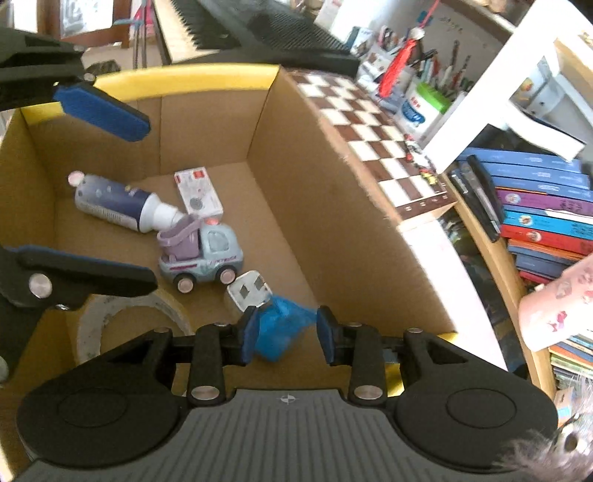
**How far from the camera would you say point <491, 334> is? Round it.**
29 cm

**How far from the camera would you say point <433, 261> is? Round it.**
31 cm

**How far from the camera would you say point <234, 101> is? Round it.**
21 cm

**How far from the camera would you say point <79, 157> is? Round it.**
17 cm

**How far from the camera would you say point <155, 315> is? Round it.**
18 cm

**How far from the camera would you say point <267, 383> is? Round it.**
19 cm

